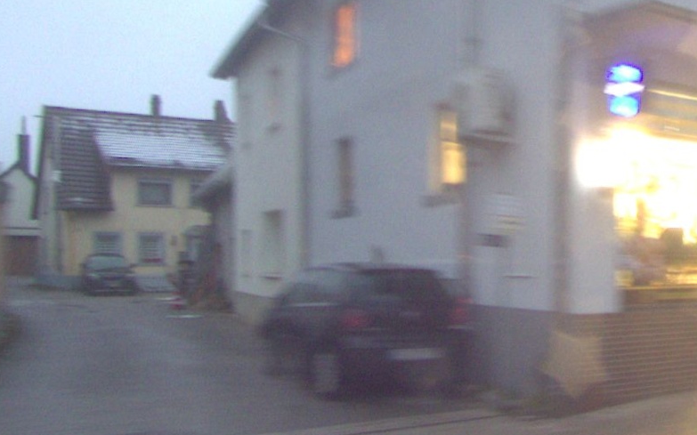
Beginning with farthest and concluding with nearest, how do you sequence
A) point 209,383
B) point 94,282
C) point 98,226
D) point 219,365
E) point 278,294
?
point 98,226 > point 94,282 > point 219,365 > point 278,294 > point 209,383

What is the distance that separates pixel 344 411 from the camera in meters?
8.57

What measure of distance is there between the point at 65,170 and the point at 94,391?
3070 centimetres

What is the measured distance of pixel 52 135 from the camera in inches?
1610

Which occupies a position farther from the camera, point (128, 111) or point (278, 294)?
point (128, 111)

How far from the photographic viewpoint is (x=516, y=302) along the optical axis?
9.69 m

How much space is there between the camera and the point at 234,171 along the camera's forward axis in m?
24.7

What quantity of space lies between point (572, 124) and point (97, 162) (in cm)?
3431

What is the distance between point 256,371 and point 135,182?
28.9 meters

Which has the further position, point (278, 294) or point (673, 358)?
point (278, 294)

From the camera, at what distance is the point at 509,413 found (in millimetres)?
8569

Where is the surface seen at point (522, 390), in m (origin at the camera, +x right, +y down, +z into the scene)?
(1.92, 1.84, 9.52)

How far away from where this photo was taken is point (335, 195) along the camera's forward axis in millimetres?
16180

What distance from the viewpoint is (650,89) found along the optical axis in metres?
9.35

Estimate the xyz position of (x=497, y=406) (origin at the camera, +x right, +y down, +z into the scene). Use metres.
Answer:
(1.52, 1.86, 8.86)

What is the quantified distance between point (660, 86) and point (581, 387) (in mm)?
3335

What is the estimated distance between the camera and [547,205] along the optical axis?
9129 millimetres

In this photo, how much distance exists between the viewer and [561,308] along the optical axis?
8569 mm

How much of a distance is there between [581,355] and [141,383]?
527cm

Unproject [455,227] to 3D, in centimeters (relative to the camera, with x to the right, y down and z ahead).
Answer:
(140, 12, 1139)

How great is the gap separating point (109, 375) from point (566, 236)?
6.23 metres

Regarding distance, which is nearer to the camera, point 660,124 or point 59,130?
point 660,124

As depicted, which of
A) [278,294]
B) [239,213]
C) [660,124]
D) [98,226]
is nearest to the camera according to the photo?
[660,124]
